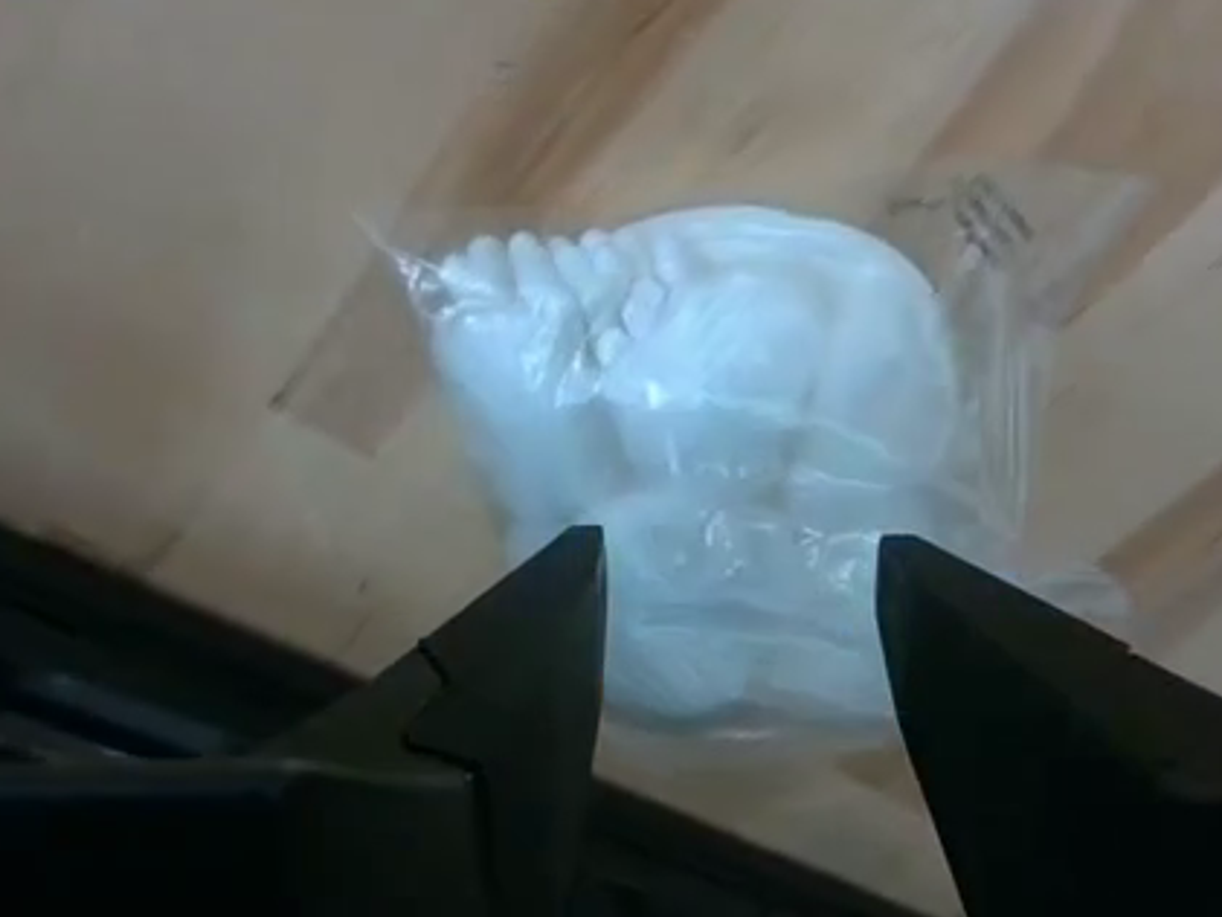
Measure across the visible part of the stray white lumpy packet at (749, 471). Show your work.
Physical size ≈ 7.3 cm
Edges: (501, 510), (980, 435)
Size in the image = √((980 − 501)² + (510 − 435)²) = 485 px
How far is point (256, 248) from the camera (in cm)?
12.3
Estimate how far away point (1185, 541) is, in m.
0.166
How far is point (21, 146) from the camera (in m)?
0.114
